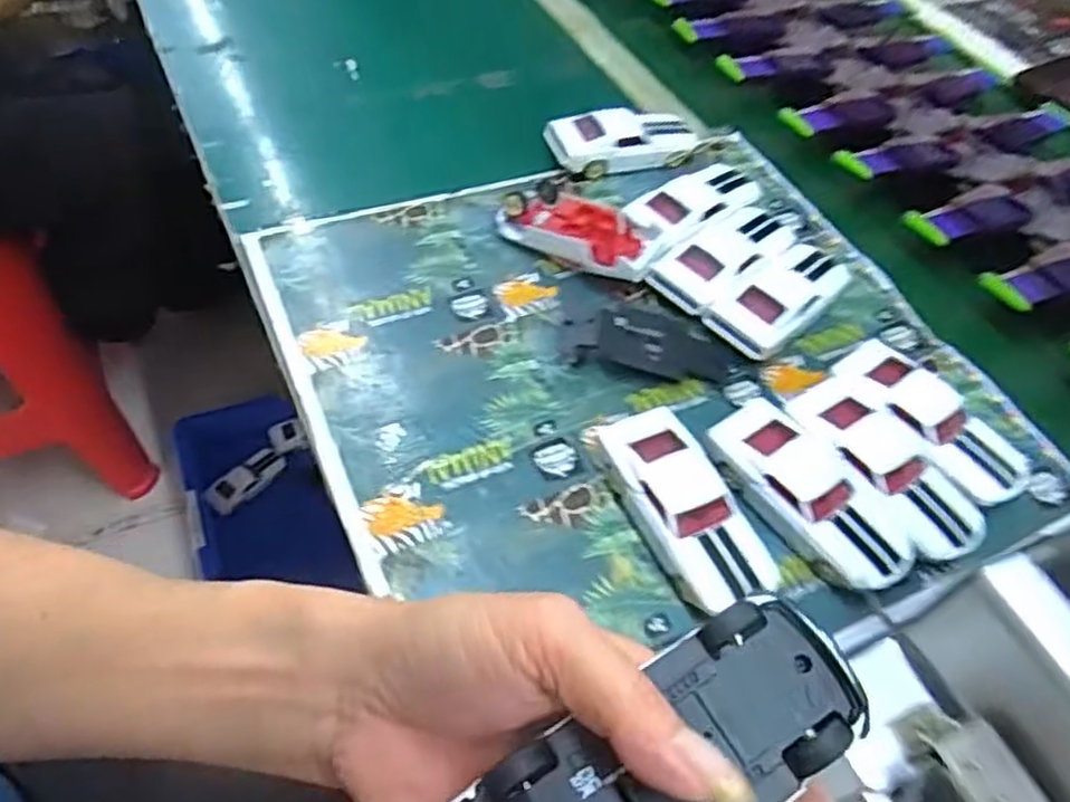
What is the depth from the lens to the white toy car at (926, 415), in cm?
50.2
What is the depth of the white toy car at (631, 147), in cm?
65.8
